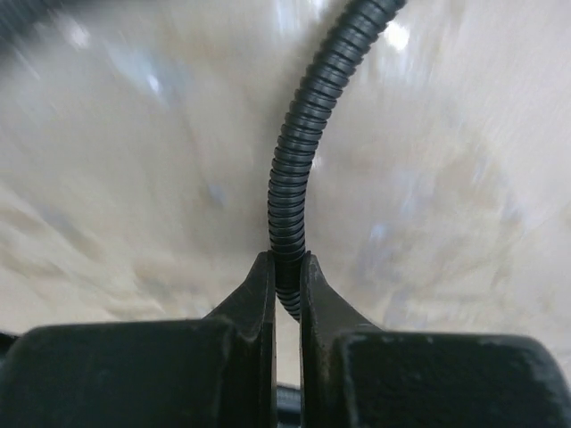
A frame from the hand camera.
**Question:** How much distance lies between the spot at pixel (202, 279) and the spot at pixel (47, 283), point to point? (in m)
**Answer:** About 0.065 meters, straight-line.

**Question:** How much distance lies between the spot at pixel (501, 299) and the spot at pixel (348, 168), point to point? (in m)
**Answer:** About 0.143 meters, straight-line.

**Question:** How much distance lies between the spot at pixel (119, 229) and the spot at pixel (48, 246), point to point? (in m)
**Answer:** About 0.029 meters, straight-line.

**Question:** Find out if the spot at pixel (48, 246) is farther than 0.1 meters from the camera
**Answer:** Yes

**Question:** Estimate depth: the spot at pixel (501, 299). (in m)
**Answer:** Somewhere near 0.211 meters.

